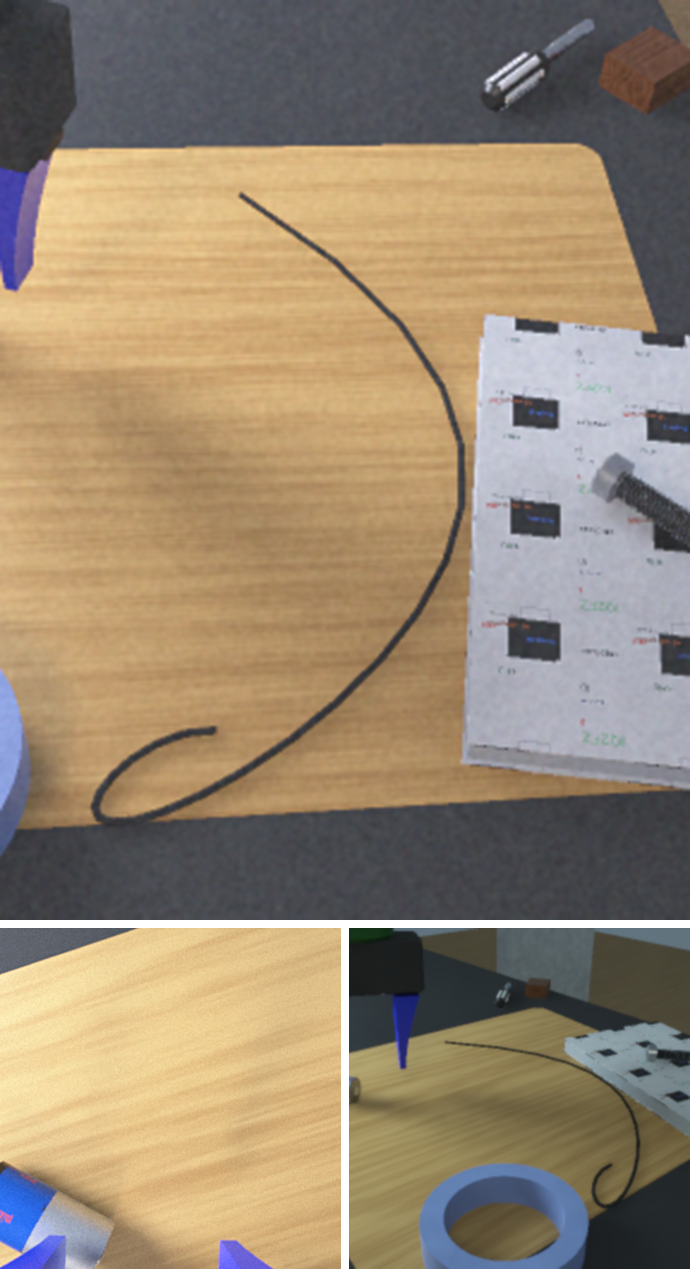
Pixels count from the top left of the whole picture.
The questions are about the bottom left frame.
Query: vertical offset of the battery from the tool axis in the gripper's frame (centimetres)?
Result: Up by 1.4 cm
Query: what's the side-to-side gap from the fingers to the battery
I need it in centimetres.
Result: Left by 3.8 cm
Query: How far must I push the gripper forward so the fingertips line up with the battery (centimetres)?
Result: About 0.7 cm
